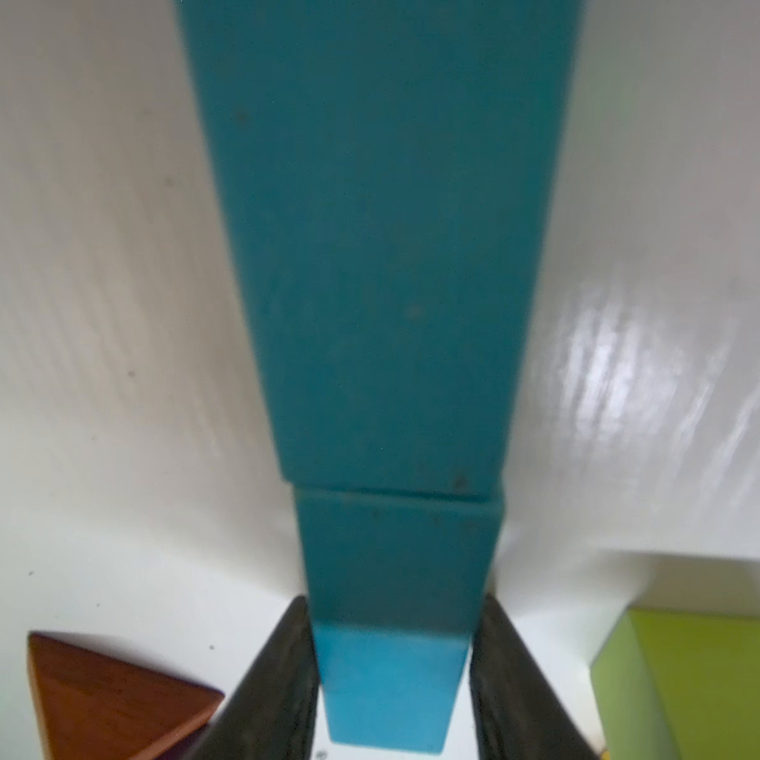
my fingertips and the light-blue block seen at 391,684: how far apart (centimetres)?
1.2

